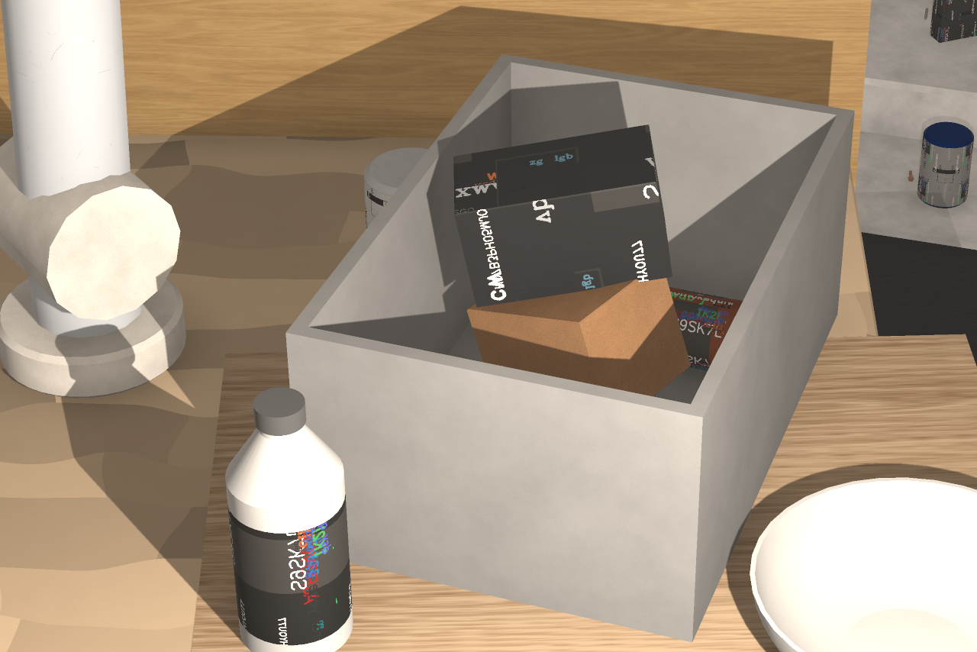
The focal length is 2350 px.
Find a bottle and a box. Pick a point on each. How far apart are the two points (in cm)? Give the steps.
Bottle: pixel (289, 533), depth ≈ 136.6 cm
Box: pixel (561, 216), depth ≈ 151.1 cm
Difference across the image ≈ 25.0 cm
Depth difference = 151.1 - 136.6 = 14.5 cm
Total distance = √(difference across the image² + depth difference²) = √(25.0² + 14.5²) = 28.9 cm
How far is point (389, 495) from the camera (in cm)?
145.7
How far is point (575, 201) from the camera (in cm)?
150.3
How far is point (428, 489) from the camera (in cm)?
144.3
